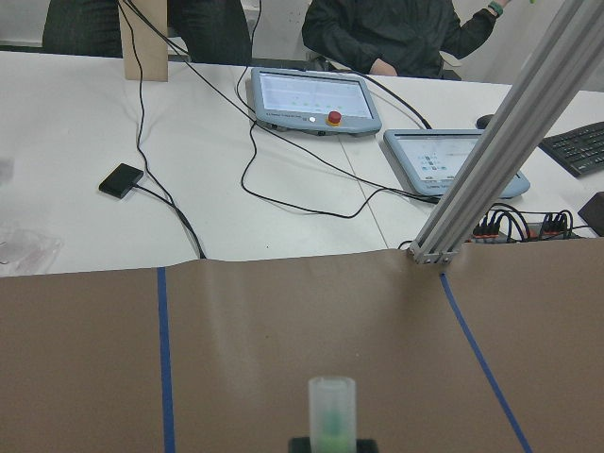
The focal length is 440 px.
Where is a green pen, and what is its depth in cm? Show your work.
Pixel: (332, 415)
Edge pixels: (309, 414), (356, 414)
Apparent size = 356 - 309 = 47 px
Physical size ≈ 1.6 cm
Depth = focal length × physical size / apparent size = 440 × 1.6 / 47 = 15.0 cm
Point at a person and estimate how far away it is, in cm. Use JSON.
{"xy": [396, 33], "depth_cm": 154.0}
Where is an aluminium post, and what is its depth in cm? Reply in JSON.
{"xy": [500, 142], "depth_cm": 49.4}
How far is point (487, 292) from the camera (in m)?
0.659
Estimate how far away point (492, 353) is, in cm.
59.0
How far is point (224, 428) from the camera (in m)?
0.460
